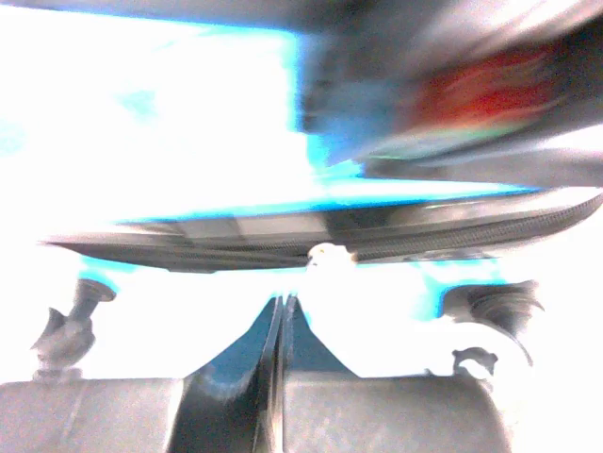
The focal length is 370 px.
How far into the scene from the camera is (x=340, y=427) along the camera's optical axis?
0.096 ft

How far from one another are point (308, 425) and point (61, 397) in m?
0.021

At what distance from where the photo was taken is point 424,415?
30 millimetres

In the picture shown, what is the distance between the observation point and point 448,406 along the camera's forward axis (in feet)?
0.100

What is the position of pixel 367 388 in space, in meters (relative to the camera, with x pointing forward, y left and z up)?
(0.032, -0.006, -0.014)

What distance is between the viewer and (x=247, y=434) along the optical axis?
0.060m

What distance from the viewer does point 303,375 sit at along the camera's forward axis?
32mm

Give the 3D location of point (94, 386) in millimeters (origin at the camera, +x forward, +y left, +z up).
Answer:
(33, 18, -14)

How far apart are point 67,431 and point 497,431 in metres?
0.034

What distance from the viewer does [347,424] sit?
0.030m

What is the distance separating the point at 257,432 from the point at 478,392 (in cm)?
4.6

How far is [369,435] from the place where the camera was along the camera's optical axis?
29mm

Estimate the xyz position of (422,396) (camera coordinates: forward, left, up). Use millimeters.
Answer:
(32, -10, -15)

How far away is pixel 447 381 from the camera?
0.031 meters

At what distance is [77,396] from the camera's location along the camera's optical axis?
0.104 feet
